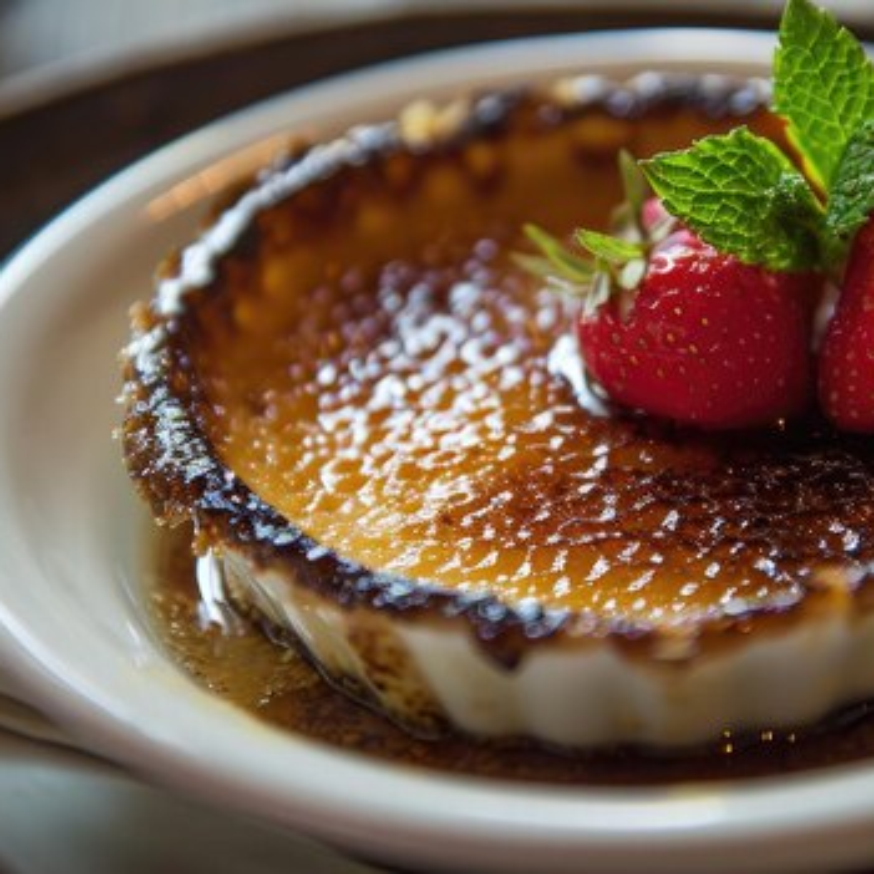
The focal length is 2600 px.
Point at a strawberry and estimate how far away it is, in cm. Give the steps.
Pixel: (683, 319)
Opposite edges: (529, 227), (810, 397)
Size in the image = √((810 - 529)² + (397 - 227)²) = 328 px
Actual size ≈ 3.4 cm
Depth = focal length · actual size / size in the image = 2600 · 3.4 / 328 = 27.0 cm
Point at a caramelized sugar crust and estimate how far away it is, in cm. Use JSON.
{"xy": [491, 446], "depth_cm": 28.3}
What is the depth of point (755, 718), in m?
0.258
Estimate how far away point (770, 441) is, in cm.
27.5
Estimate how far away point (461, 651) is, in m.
0.249
